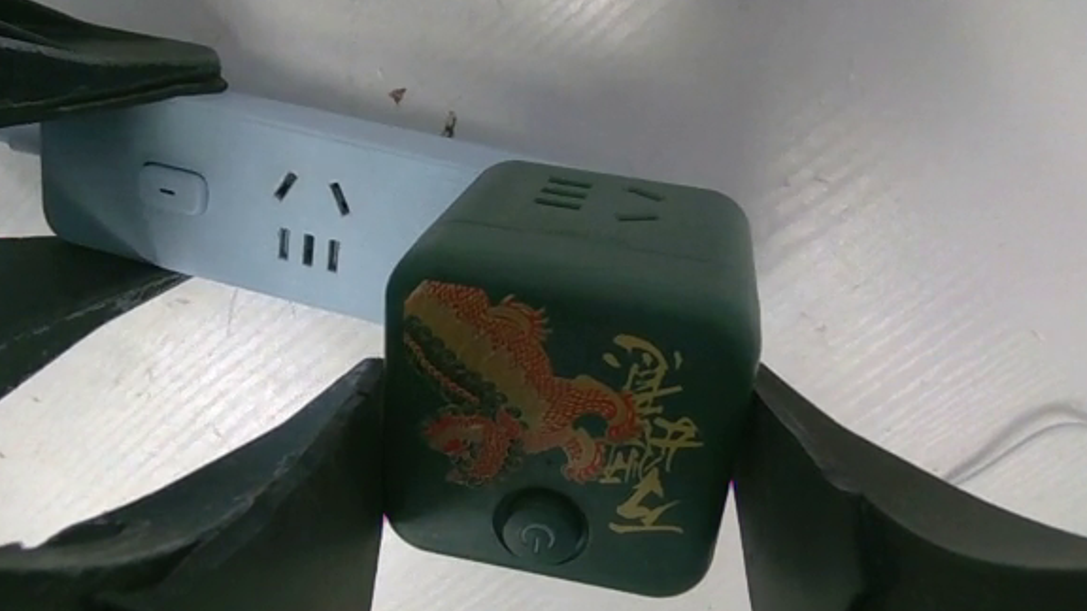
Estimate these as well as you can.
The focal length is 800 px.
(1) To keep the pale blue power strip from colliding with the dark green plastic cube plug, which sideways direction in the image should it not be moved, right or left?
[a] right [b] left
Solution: a
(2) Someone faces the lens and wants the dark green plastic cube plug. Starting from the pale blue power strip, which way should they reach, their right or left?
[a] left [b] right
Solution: a
